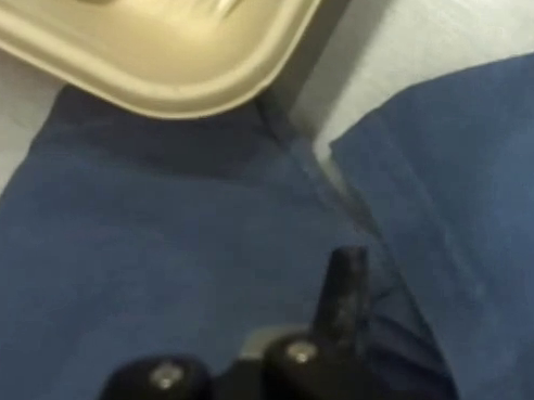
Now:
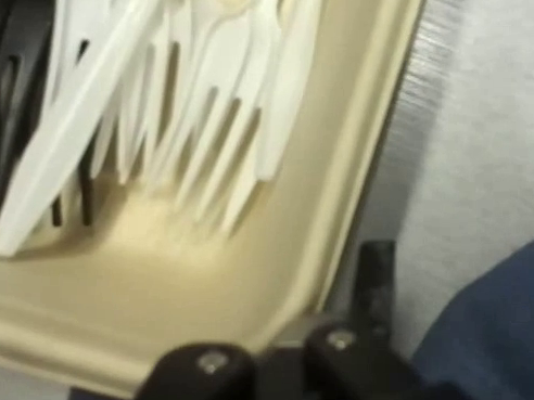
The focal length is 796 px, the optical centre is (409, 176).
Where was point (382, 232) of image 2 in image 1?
[343, 37]
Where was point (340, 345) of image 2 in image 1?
on the gripper
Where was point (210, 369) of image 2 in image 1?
on the gripper
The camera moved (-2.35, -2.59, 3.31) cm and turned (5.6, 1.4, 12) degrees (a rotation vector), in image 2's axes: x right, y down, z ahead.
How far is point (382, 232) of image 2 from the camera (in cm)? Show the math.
Same point in image 1: (343, 37)
Lens distortion: small
Corrected for the turn = (343, 37) rotated by (-5.6, -1.4, -12) degrees = (305, 134)
Shift in y = 134 - 232 = -98 px
Pixels from centre = 134 - 176 = -42 px
Depth = (focal length * move down - pixels from centre * move ahead) / shift = (796 * (-2.59) - (-42) * 3.31) / (-98) = (-2061.64 - (-139.02)) / (-98) = -1922.62 / (-98) = 19.6 cm
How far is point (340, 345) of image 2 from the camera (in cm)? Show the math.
Same point in image 1: it moves with the camera, so can't triangulate
Depth ≈ 11.8 cm
